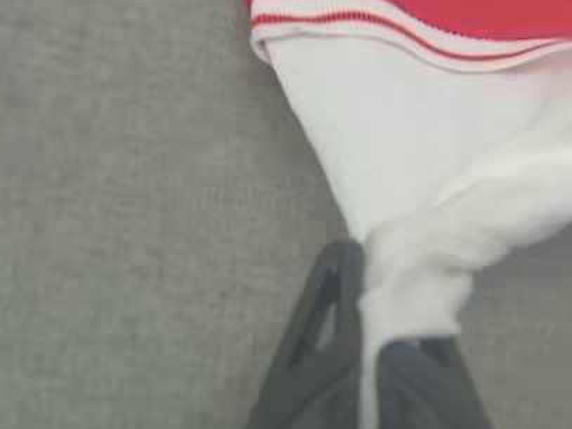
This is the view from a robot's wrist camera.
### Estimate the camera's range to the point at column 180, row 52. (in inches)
Around 7.2 in

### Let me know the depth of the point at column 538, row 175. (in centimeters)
Around 14.6 cm

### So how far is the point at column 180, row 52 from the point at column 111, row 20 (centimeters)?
Around 1.9 cm

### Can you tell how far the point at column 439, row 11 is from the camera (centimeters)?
Around 19.3 cm

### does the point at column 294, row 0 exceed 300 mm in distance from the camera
Nope

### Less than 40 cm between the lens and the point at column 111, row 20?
Yep

